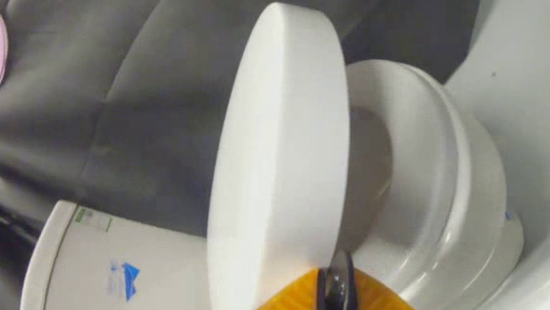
Q: Give the pixel coordinates of the tank.
A: (x=114, y=291)
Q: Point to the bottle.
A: not in this picture
Q: Looking at this photo, what's the depth of the spot at pixel (x=336, y=16)? Report lengths in m. Digits only.
A: 0.482
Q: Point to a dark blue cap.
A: no dark blue cap in view
